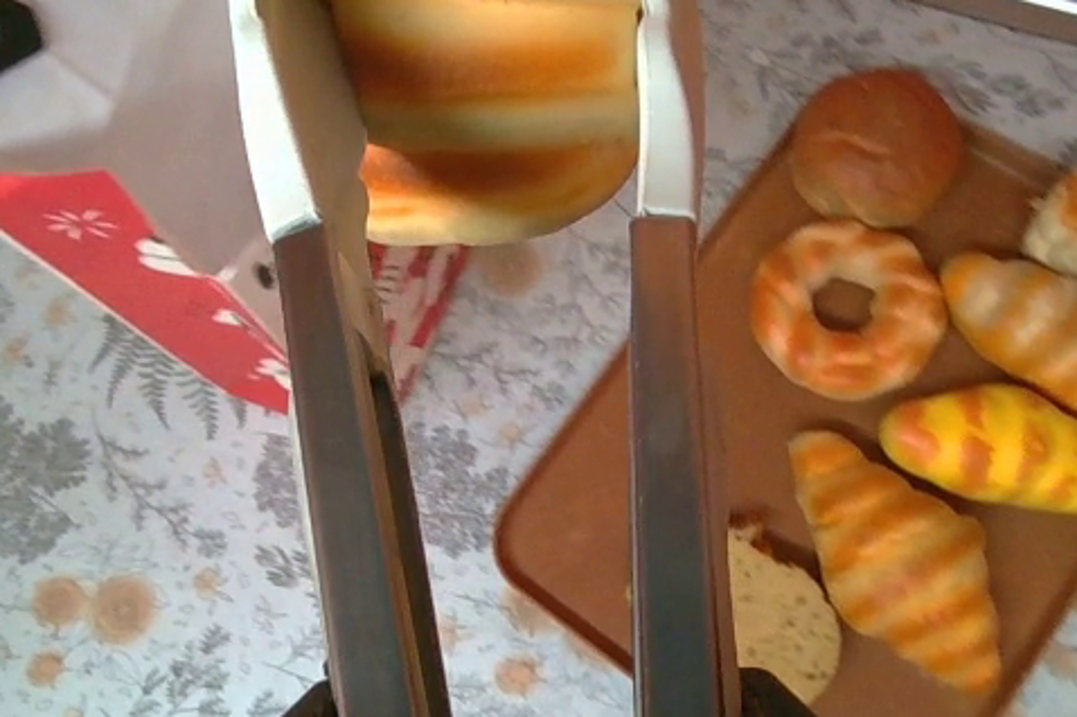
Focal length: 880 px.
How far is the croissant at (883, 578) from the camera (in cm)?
43.7
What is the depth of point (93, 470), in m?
0.53
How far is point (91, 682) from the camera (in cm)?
49.8
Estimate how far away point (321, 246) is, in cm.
9.6
